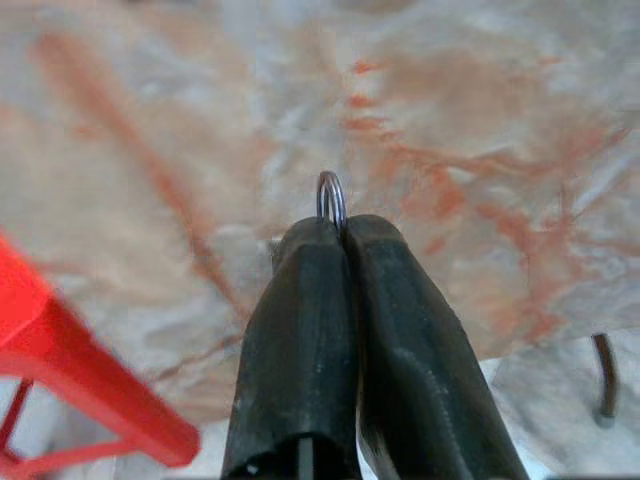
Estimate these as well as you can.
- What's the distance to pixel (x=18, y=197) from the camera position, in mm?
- ~285 mm.
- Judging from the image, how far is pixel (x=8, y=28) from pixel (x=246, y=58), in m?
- ~0.128 m.
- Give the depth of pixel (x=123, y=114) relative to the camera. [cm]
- ~26.0 cm.
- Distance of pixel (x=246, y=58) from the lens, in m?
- ~0.251 m.
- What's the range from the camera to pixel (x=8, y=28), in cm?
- ~22.0 cm.
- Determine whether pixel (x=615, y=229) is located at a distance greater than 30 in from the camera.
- No.
